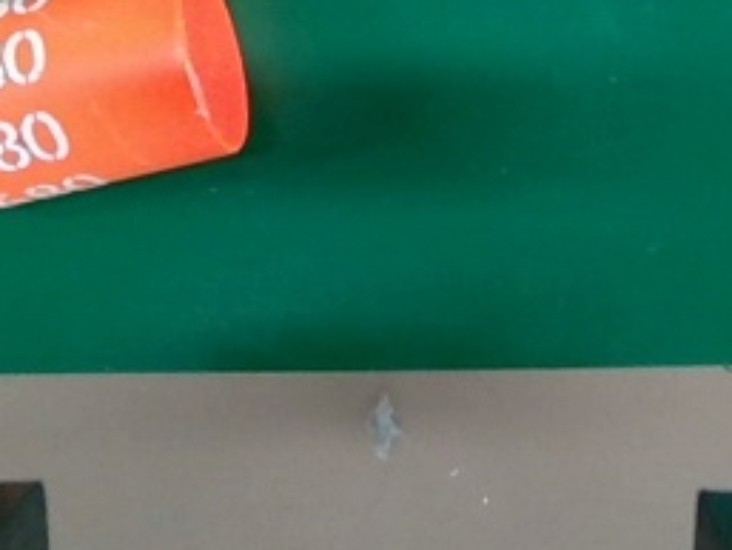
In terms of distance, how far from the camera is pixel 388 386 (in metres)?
0.368

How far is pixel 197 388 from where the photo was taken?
1.224 ft

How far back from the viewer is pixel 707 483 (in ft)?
1.222

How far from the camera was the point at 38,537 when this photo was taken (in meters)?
0.160

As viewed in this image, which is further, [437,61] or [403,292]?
[403,292]

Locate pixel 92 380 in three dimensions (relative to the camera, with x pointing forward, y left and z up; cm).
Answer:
(37.4, 8.8, -3.3)

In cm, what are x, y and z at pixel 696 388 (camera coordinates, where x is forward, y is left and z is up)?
(36.1, -10.8, -3.7)

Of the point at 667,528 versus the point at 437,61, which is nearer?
the point at 437,61

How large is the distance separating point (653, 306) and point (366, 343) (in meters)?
0.073

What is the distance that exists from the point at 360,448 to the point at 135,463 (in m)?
0.075

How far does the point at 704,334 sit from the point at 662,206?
36 millimetres

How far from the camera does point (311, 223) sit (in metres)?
0.275

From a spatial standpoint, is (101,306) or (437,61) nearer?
(437,61)

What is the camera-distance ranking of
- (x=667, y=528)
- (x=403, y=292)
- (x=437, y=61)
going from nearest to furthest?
(x=437, y=61)
(x=403, y=292)
(x=667, y=528)

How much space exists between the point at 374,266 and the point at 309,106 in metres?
0.043

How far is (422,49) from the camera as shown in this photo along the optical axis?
25.9cm

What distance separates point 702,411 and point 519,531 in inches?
2.90

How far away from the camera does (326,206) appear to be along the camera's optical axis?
27.4cm

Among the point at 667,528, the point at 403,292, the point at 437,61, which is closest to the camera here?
the point at 437,61

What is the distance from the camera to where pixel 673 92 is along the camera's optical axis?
10.16 inches

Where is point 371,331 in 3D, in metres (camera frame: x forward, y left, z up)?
(0.284, -0.002, -0.014)

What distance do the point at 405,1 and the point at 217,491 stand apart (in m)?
0.197

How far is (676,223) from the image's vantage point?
0.884 feet
